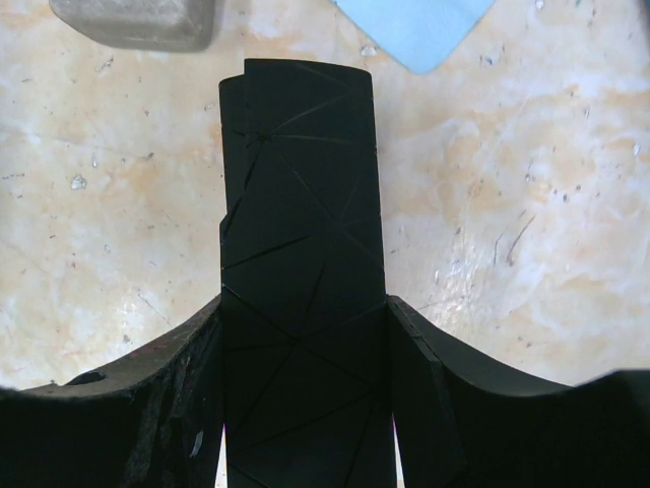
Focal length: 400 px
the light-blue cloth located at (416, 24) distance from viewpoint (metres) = 0.194
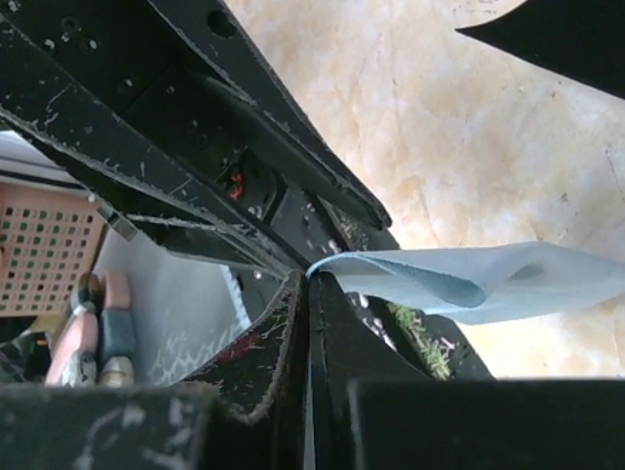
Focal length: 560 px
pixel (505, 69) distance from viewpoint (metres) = 0.283
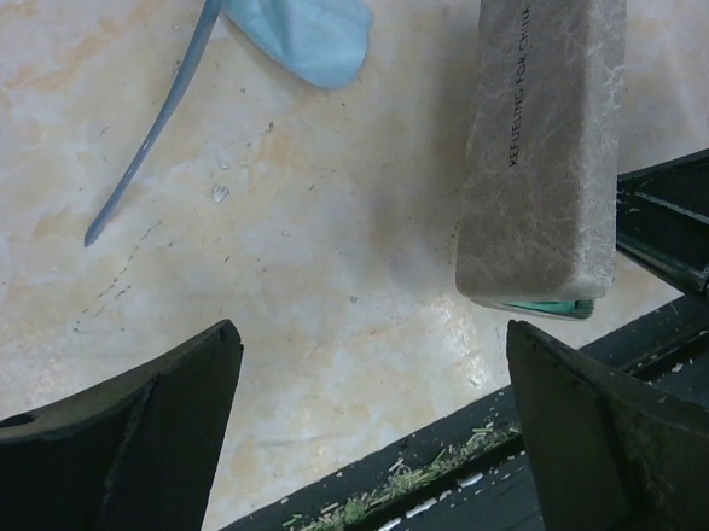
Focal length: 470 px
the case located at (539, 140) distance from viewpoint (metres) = 0.163
